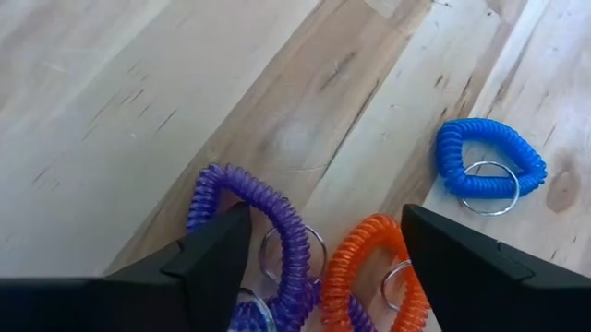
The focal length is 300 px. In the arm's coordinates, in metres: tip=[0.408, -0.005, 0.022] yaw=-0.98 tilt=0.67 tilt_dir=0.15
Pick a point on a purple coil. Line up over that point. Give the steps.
Purple coil: at (295, 245)
Going straight down, the gripper lands at: (317, 221)
Gap right in the picture ≈ -0.013 m
Gap up in the picture ≈ -0.009 m
Picture right, in the arm's axes = (cos(yaw), sin(yaw)) = (cos(-0.98), sin(-0.98)) = (0.557, -0.830)
Picture up, in the arm's axes = (-sin(yaw), cos(yaw)) = (0.830, 0.557)
Move = gap right · picture right + gap up · picture up = -0.013 · (0.557, -0.830) + (-0.009) · (0.830, 0.557) = (-0.015, 0.006) m
Target = tip + move = (0.408, -0.005) + (-0.015, 0.006) = (0.393, 0.001) m
Length of the move = √((-0.015)² + 0.006²) = 0.016 m
Lined up already (within 0.02 m)? 0.016 < 0.02, so yes
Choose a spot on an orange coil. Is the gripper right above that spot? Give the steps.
Orange coil: at (364, 267)
Going straight down, the gripper lands at: (317, 221)
Gap right in the picture ≈ 0.019 m
Gap up in the picture ≈ -0.018 m
Picture right, in the arm's axes = (cos(yaw), sin(yaw)) = (cos(-0.98), sin(-0.98)) = (0.557, -0.830)
Picture up, in the arm's axes = (-sin(yaw), cos(yaw)) = (0.830, 0.557)
Move = gap right · picture right + gap up · picture up = 0.019 · (0.557, -0.830) + (-0.018) · (0.830, 0.557) = (-0.004, -0.026) m
Target = tip + move = (0.408, -0.005) + (-0.004, -0.026) = (0.404, -0.031) m
Length of the move = √((-0.004)² + (-0.026)²) = 0.026 m
Lined up (within 0.02 m)? 0.026 ≥ 0.02, so no
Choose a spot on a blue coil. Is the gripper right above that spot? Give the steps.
Blue coil: at (488, 159)
Going straight down, the gripper lands at: (317, 221)
Gap right in the picture ≈ 0.084 m
Gap up in the picture ≈ 0.030 m
Picture right, in the arm's axes = (cos(yaw), sin(yaw)) = (cos(-0.98), sin(-0.98)) = (0.557, -0.830)
Picture up, in the arm's axes = (-sin(yaw), cos(yaw)) = (0.830, 0.557)
Move = gap right · picture right + gap up · picture up = 0.084 · (0.557, -0.830) + 0.030 · (0.830, 0.557) = (0.072, -0.053) m
Target = tip + move = (0.408, -0.005) + (0.072, -0.053) = (0.480, -0.058) m
Length of the move = √(0.072² + (-0.053)²) = 0.089 m
Lined up (within 0.02 m)? 0.089 ≥ 0.02, so no
